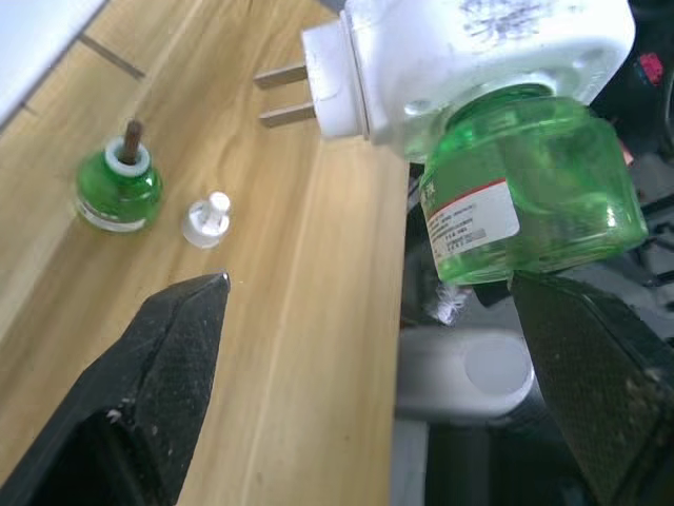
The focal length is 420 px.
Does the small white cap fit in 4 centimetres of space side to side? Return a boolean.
True

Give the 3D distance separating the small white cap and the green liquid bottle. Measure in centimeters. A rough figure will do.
21 centimetres

